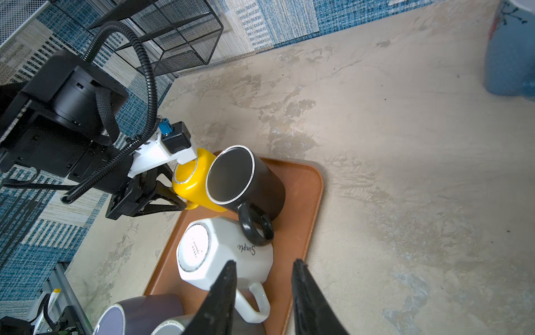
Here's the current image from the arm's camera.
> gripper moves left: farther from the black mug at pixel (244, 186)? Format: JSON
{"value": false}
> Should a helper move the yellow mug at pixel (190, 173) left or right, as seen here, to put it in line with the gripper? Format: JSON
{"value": "right"}
